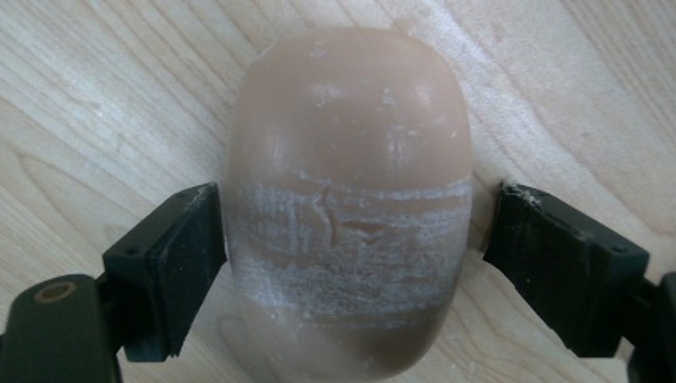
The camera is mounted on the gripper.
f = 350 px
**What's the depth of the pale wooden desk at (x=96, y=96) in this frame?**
9.3 cm

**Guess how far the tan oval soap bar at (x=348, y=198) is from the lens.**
6.4 cm

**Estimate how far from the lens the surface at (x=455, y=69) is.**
8.8 cm

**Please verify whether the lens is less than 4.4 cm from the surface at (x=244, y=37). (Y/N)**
N

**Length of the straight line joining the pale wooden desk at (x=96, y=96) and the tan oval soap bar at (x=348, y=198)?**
7.8 cm

